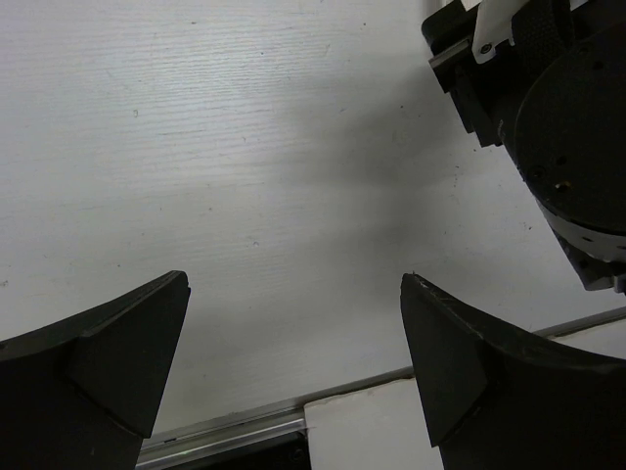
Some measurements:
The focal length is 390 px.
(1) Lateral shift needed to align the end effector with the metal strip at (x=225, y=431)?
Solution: 6.0 cm left
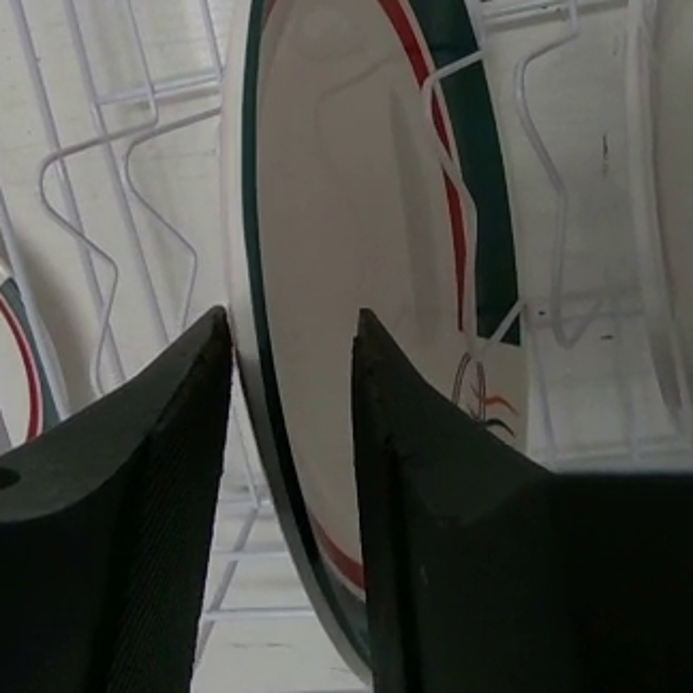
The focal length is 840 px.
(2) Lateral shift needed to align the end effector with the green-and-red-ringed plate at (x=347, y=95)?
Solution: 1.1 cm right
